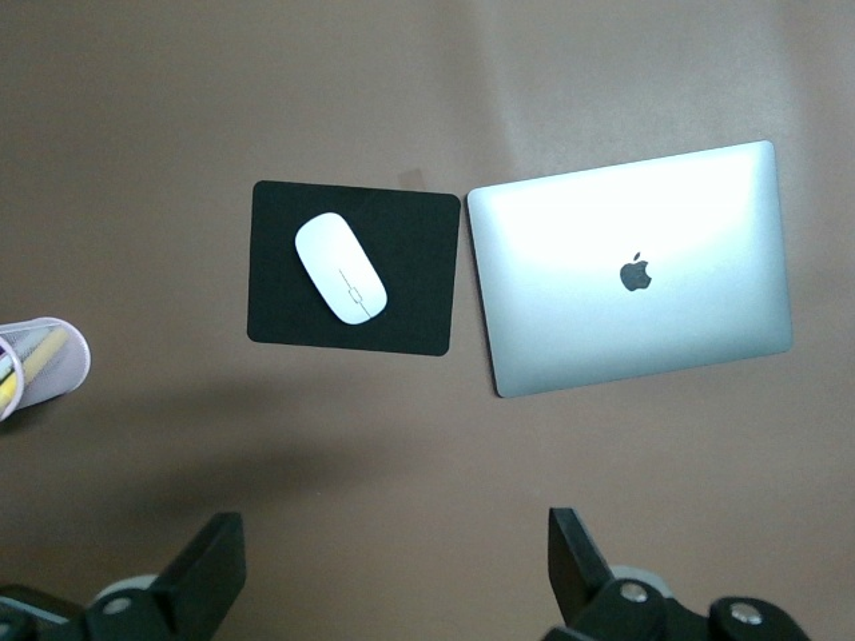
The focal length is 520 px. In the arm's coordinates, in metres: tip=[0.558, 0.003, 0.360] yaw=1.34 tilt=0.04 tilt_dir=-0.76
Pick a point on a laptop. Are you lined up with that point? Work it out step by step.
Laptop: at (636, 267)
Where the gripper would land: (428, 344)
Offset right in the image ≈ 0.207 m
Offset up in the image ≈ 0.074 m
Image right, in the arm's axes = (cos(yaw), sin(yaw)) = (cos(1.34), sin(1.34)) = (0.229, 0.973)
Image up, in the arm's axes = (-sin(yaw), cos(yaw)) = (-0.973, 0.229)
Move = offset right × image right + offset up × image up = 0.207 × (0.229, 0.973) + 0.074 × (-0.973, 0.229) = (-0.025, 0.218) m
New position = tip + move = (0.558, 0.003) + (-0.025, 0.218) = (0.533, 0.221) m
Length of the move = √((-0.025)² + 0.218²) = 0.219 m
Lined up (within 0.02 m)? 0.219 ≥ 0.02, so no
